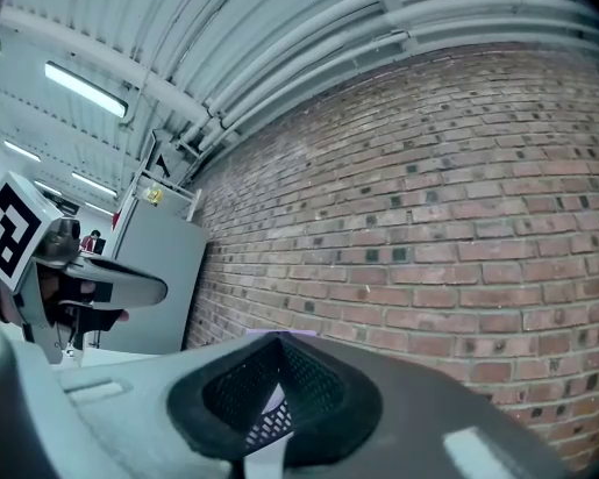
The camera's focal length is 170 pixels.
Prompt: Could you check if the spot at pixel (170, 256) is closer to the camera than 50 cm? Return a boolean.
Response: false

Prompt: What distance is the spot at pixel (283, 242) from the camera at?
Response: 76.4 cm

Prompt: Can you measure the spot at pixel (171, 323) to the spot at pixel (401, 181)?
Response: 133.5 cm

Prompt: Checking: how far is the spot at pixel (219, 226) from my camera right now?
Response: 118.2 cm

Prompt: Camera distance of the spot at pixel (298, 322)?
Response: 58.0 cm

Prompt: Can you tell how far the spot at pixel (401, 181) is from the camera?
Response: 55.5 cm

